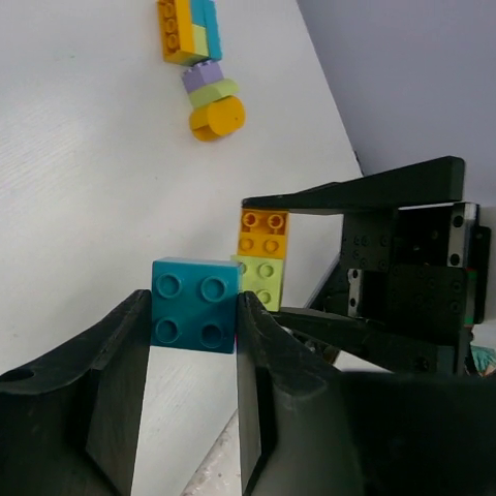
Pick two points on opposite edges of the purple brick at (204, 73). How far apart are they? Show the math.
Real span ≈ 4.3 cm
Edges: (183, 82), (219, 67)
Span in the image = √((219 − 183)² + (82 − 67)²) = 39 px
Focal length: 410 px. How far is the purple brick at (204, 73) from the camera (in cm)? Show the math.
Depth = focal length × real span ÷ span in the image = 410 × 4.3 ÷ 39 = 45.2 cm
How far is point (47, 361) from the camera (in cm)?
8.4
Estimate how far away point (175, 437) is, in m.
0.437
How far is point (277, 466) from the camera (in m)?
0.066
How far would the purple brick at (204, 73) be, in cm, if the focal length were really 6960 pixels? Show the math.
Depth = focal length × real span ÷ span in the image = 6960 × 4.3 ÷ 39 = 767.4 cm
